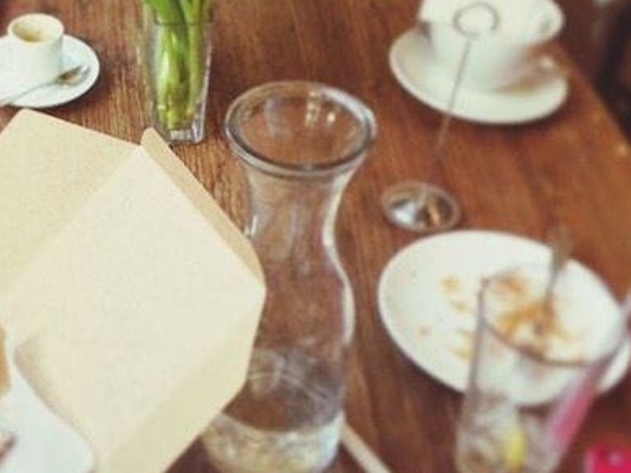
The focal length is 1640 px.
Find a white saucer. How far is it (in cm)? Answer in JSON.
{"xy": [452, 299], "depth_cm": 99.1}
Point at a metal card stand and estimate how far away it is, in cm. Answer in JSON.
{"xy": [428, 193], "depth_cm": 106.8}
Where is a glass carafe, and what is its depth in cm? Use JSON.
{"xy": [299, 281], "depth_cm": 91.3}
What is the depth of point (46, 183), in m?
0.90
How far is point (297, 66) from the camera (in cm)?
120.1
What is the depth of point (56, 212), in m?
0.89
